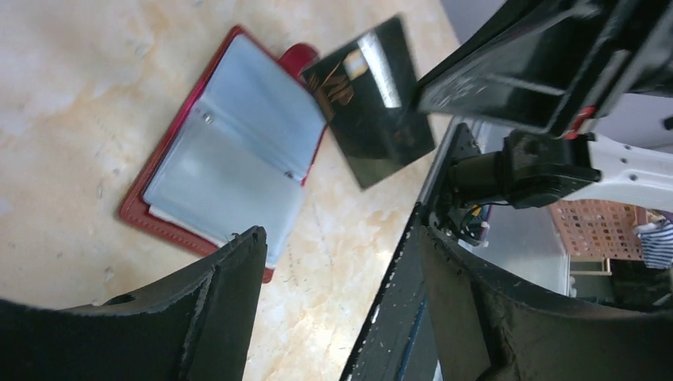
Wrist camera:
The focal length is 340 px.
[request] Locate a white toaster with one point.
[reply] not visible
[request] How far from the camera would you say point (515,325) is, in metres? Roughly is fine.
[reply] 0.07 m
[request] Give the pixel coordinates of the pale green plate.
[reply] not in the image
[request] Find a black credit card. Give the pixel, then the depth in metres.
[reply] (369,104), 0.17 m
